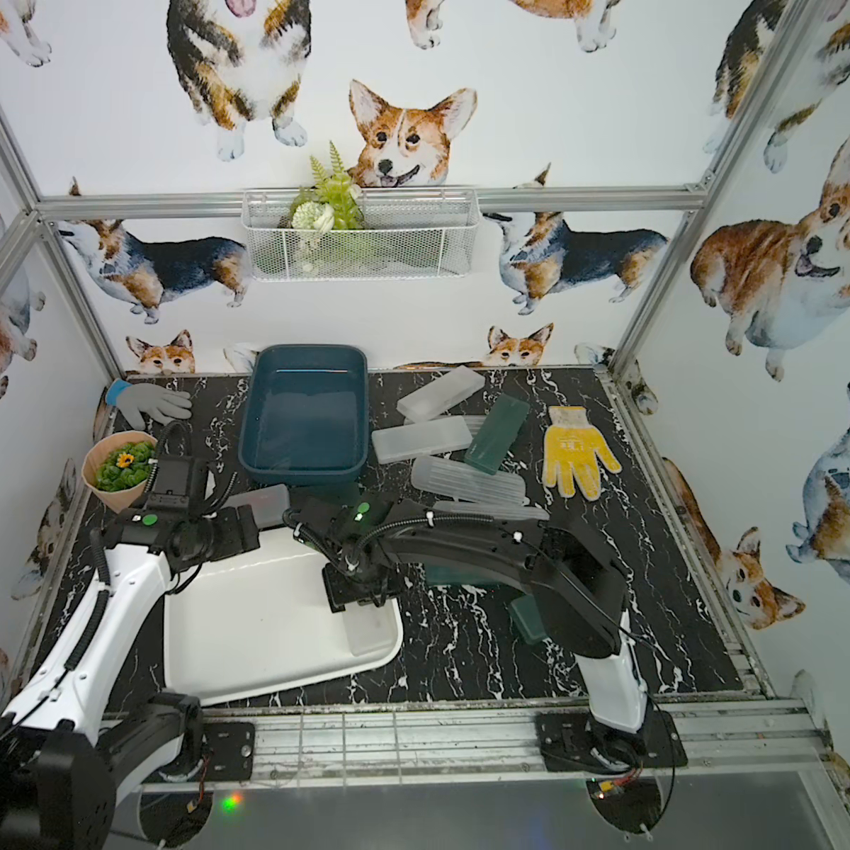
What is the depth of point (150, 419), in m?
1.16
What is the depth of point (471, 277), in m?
0.95
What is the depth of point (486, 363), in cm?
128.1
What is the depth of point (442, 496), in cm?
102.7
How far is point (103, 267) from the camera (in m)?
1.05
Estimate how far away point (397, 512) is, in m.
0.63
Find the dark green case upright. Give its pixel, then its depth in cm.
(499, 437), 107.8 cm
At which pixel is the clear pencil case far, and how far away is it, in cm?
(425, 400), 113.9 cm
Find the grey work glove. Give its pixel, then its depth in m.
(139, 401), 1.185 m
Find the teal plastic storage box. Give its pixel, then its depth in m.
(304, 413), 1.159 m
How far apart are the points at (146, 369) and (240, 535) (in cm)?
68.6
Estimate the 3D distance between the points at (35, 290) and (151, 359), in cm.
32.3
